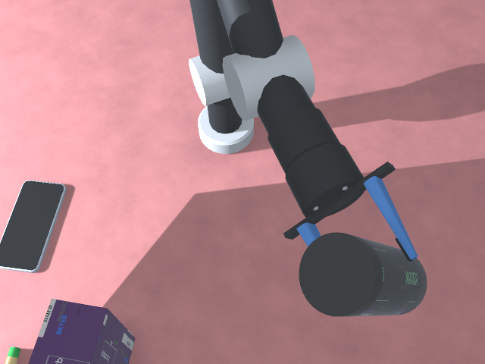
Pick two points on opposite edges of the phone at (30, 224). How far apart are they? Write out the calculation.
Actual size ≈ 15.1 cm
Edges: (14, 270), (45, 182)
Apparent size = √((45 - 14)² + (270 - 182)²) = 93 px
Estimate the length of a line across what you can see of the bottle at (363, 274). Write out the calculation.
Actual size ≈ 5.8 cm
Edges: (352, 315), (372, 241)
Apparent size = √((372 - 352)² + (315 - 241)²) = 77 px
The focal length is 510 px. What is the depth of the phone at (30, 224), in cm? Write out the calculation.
Depth = focal length · actual size / apparent size = 510 · 15.1 / 93 = 82.8 cm
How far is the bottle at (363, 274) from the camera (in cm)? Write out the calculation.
Depth = focal length · actual size / apparent size = 510 · 5.8 / 77 = 38.4 cm
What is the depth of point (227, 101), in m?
0.776
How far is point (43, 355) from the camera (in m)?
0.561
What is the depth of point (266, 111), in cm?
52.1
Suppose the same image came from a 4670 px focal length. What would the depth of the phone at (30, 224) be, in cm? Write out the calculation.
Depth = focal length · actual size / apparent size = 4670 · 15.1 / 93 = 758.2 cm
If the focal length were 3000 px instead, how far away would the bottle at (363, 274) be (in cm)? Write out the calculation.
Depth = focal length · actual size / apparent size = 3000 · 5.8 / 77 = 226.0 cm
